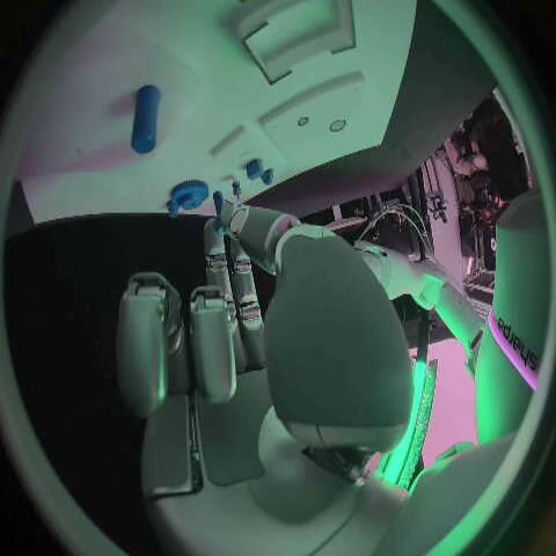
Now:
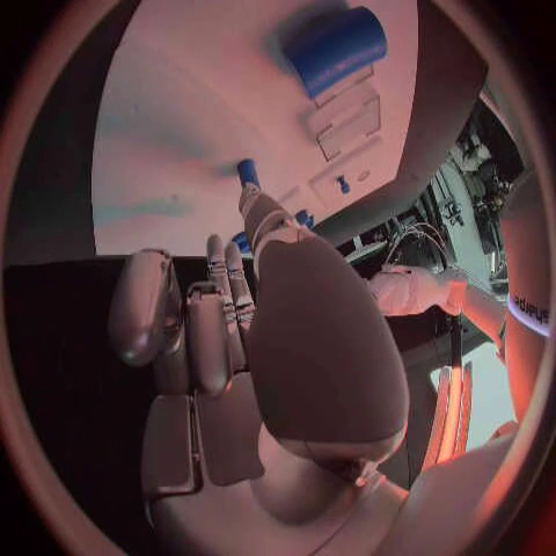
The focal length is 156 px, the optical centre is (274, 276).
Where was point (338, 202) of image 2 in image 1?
[306, 156]
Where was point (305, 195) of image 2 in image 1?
[255, 139]
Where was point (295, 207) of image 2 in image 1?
[242, 154]
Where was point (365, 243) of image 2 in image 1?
[344, 216]
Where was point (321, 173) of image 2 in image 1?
[273, 109]
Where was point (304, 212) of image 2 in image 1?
[255, 162]
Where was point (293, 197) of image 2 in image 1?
[238, 140]
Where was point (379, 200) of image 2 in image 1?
[360, 168]
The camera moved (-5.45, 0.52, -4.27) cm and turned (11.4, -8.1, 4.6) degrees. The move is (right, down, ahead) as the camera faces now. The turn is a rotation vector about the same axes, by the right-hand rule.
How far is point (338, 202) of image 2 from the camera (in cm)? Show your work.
Same point in image 1: (306, 156)
Lens distortion: too large to triangulate
Depth ~ 27.6 cm
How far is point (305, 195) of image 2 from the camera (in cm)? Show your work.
Same point in image 1: (255, 139)
Lens distortion: too large to triangulate
Depth ~ 22.2 cm
